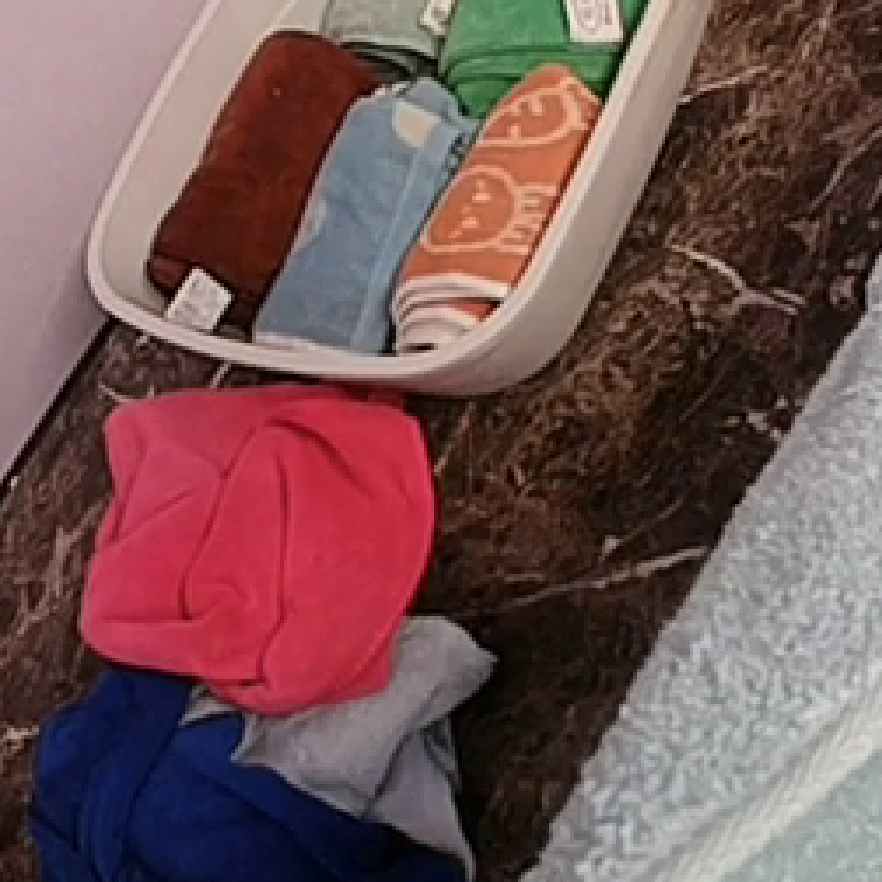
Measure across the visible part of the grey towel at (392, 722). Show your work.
Actual size ≈ 8.5 cm
Endpoints: (350, 814), (440, 621)
Size in pixels = sqrt((440 - 350)^2 + (814 - 621)^2) = 213 px
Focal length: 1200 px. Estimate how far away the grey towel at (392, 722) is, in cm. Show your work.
Depth = focal length * actual size / size in pixels = 1200 * 8.5 / 213 = 47.9 cm
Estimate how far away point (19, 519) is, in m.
0.657
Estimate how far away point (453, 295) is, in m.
0.477
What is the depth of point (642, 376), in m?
0.510
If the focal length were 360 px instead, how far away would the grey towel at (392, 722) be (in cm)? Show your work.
Depth = focal length * actual size / size in pixels = 360 * 8.5 / 213 = 14.4 cm
